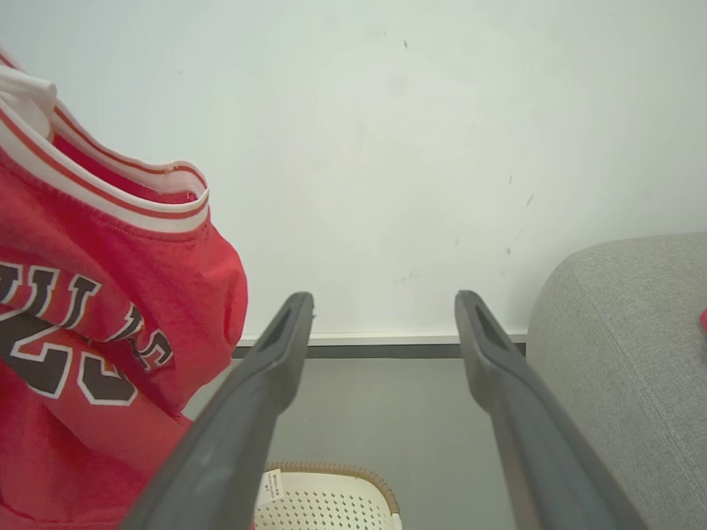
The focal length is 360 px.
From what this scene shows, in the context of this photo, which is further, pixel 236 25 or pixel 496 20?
pixel 236 25

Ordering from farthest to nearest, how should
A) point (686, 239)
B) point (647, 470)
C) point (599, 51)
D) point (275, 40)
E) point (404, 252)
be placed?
1. point (404, 252)
2. point (275, 40)
3. point (599, 51)
4. point (686, 239)
5. point (647, 470)

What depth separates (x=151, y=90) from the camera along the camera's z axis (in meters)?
0.637

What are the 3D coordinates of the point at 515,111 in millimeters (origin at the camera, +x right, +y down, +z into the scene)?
(235, -224, 509)

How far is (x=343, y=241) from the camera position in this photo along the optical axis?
677 millimetres

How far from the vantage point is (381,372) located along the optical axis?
29.82 inches

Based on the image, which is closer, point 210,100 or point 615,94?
point 615,94

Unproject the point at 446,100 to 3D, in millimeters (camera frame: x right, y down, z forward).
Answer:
(137, -241, 528)

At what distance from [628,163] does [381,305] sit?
0.485 meters

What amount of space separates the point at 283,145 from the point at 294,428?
515 millimetres

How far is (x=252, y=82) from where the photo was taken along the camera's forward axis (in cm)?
59.0

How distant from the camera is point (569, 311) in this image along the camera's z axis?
1.260 feet

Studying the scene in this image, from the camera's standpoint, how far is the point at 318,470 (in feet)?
1.495

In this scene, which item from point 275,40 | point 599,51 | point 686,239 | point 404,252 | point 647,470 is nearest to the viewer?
point 647,470

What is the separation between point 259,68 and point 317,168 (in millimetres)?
165

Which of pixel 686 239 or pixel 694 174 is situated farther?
pixel 694 174

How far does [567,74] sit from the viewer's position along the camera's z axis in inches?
18.57

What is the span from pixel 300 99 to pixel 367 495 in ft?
1.905

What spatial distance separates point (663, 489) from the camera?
0.203 meters

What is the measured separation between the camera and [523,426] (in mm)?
61

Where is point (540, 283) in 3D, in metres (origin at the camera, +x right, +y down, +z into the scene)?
(0.341, 0.033, 0.616)

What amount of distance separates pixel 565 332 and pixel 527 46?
0.384 metres

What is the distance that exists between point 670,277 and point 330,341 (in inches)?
24.26
